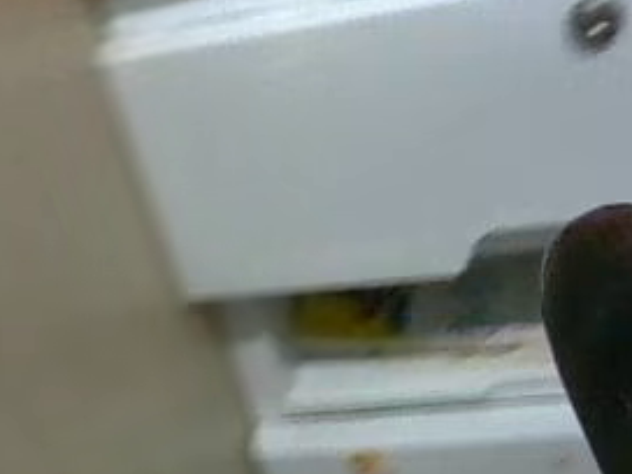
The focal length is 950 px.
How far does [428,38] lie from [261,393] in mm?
273

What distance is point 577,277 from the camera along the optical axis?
0.098 meters

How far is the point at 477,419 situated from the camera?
554mm

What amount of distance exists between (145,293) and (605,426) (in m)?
0.356

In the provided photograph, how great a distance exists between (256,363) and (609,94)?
0.864 feet

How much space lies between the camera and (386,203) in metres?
0.433

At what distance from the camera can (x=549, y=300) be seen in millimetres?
106

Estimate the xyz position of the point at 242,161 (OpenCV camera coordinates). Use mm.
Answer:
(-33, -34, 425)

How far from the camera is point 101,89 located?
40.0 centimetres

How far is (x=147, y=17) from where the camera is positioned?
0.402 meters

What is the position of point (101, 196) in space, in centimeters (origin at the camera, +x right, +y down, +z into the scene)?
(-9.1, -1.7, 39.4)

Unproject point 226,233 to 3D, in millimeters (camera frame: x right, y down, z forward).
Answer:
(-43, -2, 451)

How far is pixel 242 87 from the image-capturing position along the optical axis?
40.1 centimetres

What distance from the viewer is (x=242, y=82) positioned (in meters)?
0.399

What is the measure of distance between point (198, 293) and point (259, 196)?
0.238ft

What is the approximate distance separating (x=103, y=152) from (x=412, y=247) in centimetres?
14.9

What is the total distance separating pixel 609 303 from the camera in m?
0.091
